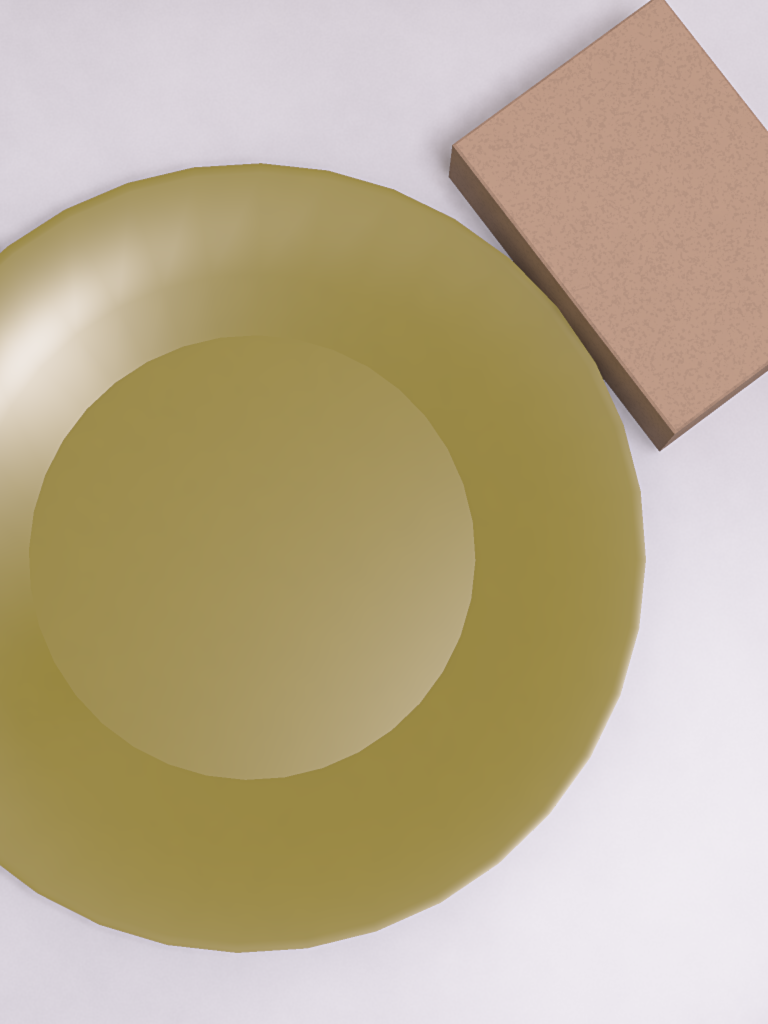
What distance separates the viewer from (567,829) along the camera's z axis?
2.315ft

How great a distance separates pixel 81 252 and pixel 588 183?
156mm

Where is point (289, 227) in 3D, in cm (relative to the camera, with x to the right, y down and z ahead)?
(-2.9, -8.8, 71.2)

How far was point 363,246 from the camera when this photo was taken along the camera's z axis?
0.71m

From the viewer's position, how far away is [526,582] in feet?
2.31

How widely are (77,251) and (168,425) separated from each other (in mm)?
60

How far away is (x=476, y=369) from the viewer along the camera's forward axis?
27.98 inches

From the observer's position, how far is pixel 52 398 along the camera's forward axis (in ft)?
2.34

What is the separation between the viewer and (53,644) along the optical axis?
2.322ft

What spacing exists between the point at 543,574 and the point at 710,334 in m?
0.09

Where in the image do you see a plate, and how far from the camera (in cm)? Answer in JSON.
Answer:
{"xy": [294, 557], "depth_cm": 71.1}

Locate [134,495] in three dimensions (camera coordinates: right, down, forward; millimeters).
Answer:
(-77, -5, 713)

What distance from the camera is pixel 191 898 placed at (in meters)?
0.69

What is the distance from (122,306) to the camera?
0.71 m

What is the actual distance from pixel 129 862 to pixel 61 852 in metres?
0.02
